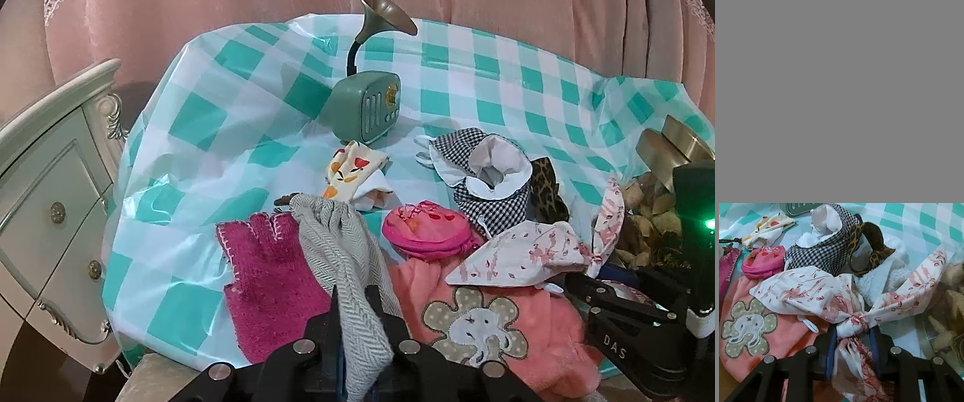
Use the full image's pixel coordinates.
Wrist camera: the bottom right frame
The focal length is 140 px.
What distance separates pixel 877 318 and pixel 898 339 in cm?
5.5

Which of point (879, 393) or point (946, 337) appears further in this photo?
point (946, 337)

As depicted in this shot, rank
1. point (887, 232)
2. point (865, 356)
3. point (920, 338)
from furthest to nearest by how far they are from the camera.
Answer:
1. point (887, 232)
2. point (920, 338)
3. point (865, 356)

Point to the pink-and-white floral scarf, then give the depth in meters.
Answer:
[828,299], 0.110 meters

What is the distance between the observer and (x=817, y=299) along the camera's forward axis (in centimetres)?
10.9

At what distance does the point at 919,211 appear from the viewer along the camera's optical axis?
1.037 feet

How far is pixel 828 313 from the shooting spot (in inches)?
4.20

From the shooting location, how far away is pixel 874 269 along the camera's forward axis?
0.14 meters

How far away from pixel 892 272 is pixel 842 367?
9.7cm

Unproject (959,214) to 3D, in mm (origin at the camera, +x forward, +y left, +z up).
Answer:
(279, -396, 287)

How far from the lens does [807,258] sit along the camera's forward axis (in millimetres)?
145

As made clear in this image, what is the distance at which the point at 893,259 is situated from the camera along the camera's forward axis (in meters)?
0.14

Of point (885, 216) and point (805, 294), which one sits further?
point (885, 216)

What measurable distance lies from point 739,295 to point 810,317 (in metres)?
0.10

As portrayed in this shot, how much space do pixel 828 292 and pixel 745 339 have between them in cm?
10.0

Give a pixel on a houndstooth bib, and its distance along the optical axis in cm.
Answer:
(824, 250), 14.4 cm

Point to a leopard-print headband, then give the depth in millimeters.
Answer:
[870, 243], 160 millimeters

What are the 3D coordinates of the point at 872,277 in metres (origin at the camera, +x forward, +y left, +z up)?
(0.129, -0.029, 0.023)

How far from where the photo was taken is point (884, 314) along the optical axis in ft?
0.35

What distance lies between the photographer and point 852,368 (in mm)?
82
